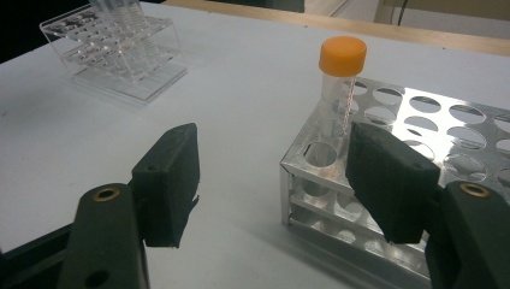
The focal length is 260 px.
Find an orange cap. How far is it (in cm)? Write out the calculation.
Pixel: (344, 49)
Opposite edges: (322, 53), (363, 60)
Apparent size = √((363 − 322)² + (60 − 53)²) = 42 px
True size ≈ 1.9 cm
Distance = focal length × true size / apparent size = 260 × 1.9 / 42 = 11.8 cm
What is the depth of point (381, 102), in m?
0.174
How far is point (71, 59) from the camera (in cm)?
34.9
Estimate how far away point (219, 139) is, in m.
0.267
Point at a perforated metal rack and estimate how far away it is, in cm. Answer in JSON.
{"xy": [456, 129], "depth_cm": 15.6}
